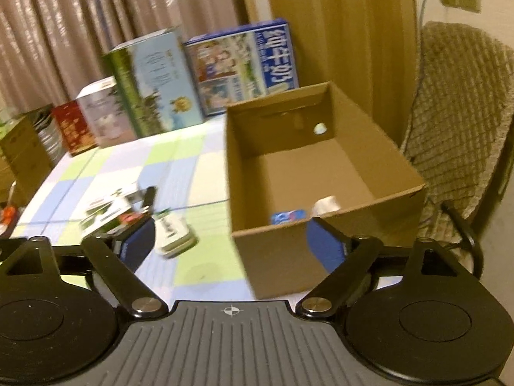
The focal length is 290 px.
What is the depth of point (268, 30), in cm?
69.8
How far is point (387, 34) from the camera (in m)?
0.794
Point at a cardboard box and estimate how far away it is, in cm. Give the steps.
Location: (246, 62)
Edges: (195, 78), (292, 49)
Span in the image = √((292 - 195)² + (78 - 49)²) = 101 px
Actual span ≈ 27.6 cm
Depth = focal length × actual span / span in the image = 290 × 27.6 / 101 = 79.2 cm
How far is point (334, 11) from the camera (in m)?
0.759
